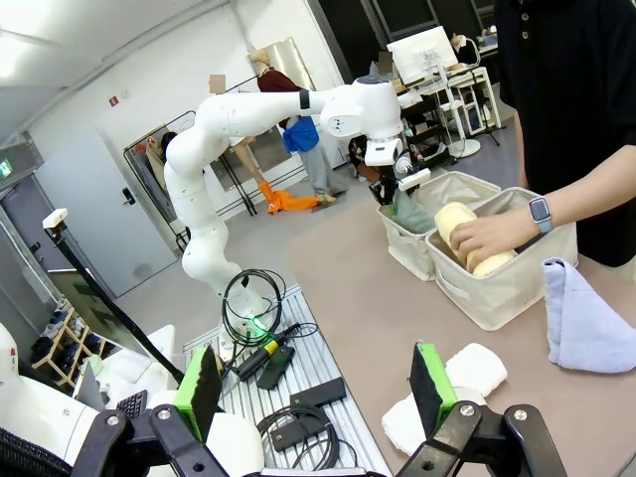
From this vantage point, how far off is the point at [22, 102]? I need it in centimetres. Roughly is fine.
249 centimetres.
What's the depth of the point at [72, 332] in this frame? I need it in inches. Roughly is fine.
99 inches.
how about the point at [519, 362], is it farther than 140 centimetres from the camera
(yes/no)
No.
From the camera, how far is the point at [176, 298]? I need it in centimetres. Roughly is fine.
333 centimetres.
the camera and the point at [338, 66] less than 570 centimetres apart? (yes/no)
Yes.
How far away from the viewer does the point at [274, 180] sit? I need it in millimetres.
4446 millimetres.
